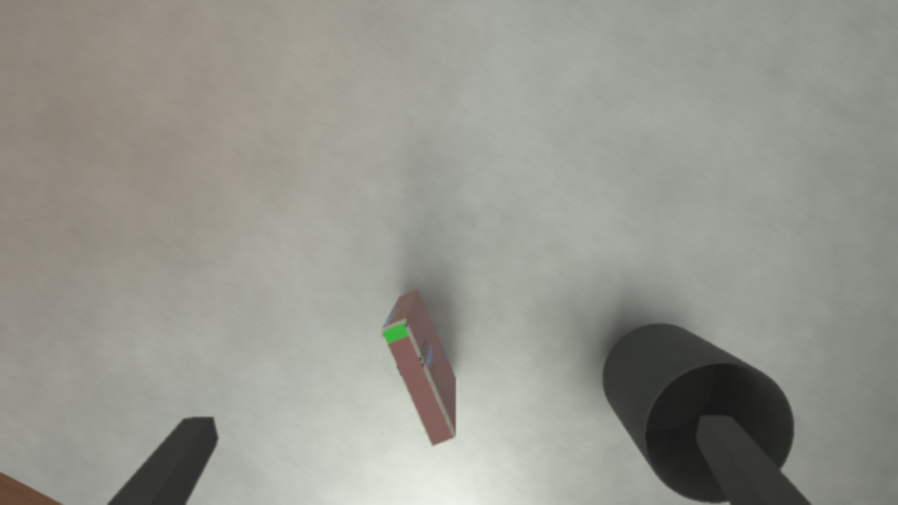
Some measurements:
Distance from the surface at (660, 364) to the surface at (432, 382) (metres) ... 0.119 meters
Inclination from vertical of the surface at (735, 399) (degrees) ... 1°
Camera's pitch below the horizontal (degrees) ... 83°
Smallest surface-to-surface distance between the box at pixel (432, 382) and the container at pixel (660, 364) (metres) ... 0.092 meters
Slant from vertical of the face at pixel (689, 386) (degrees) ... 90°
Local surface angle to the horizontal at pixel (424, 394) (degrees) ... 0°
